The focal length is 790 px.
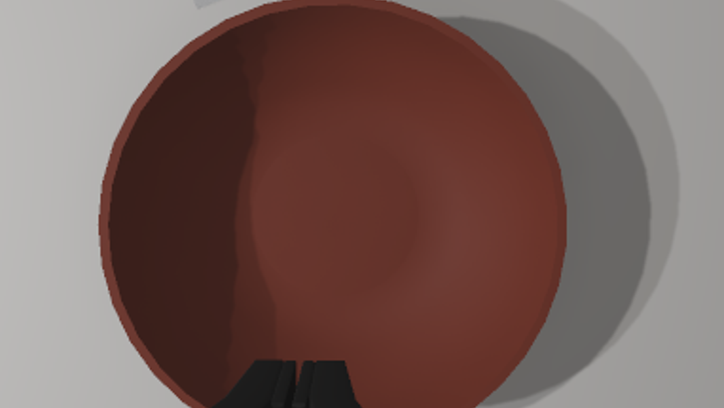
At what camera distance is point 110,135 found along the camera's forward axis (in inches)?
11.03

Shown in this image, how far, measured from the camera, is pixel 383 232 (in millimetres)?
285

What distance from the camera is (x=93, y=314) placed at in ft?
0.95

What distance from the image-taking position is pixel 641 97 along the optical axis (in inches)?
11.24

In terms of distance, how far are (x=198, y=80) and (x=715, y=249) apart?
19.7cm

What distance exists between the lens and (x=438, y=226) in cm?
28.5

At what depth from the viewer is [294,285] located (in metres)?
0.29

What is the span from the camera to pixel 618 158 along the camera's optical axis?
0.29 m

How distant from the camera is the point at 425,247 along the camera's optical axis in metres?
0.29

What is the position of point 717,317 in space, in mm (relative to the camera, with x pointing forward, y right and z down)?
(299, 136, 43)

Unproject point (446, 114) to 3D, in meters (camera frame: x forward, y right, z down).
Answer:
(0.269, 0.029, -0.030)

